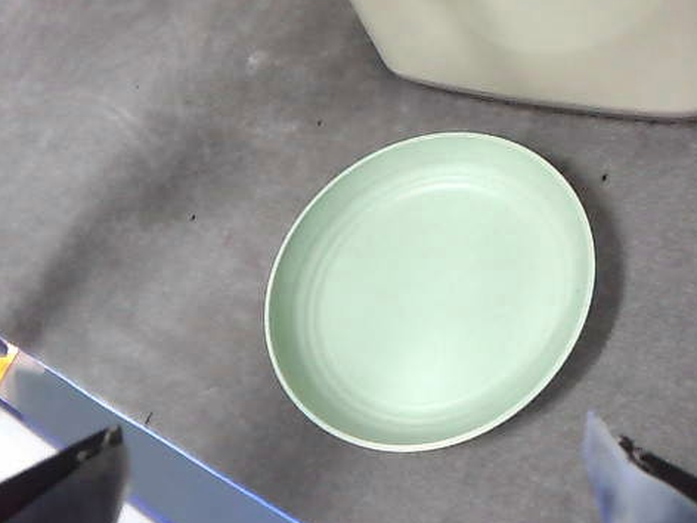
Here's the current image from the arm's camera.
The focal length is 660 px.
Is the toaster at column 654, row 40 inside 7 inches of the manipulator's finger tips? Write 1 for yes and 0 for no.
0

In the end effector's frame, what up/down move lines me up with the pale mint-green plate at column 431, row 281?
2.1 inches down

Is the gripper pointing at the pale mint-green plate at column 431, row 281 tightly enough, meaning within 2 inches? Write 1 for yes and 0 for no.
0

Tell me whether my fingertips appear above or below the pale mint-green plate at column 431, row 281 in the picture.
below

